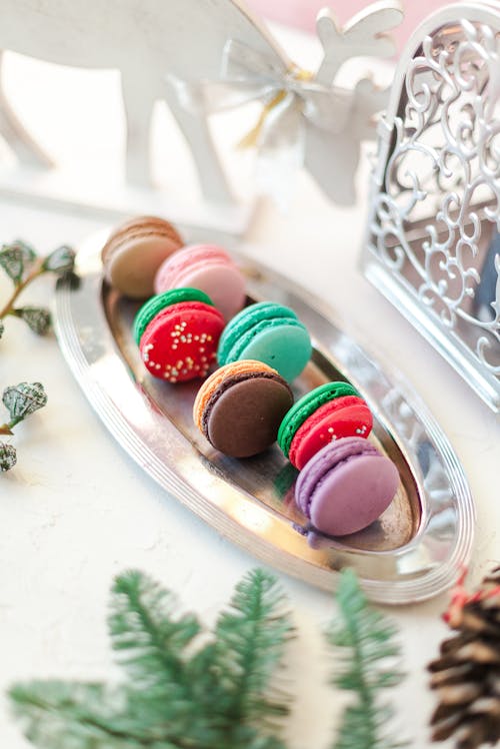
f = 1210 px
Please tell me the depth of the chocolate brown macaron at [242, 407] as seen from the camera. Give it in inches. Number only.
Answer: 20.9
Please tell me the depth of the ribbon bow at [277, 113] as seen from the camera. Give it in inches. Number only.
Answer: 24.7
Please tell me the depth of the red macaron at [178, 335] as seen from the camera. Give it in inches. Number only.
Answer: 22.2
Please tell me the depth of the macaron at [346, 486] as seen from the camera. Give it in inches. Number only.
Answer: 19.7
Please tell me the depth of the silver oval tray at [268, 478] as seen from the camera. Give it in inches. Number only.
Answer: 21.3
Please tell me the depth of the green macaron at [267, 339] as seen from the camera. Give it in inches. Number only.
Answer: 21.8
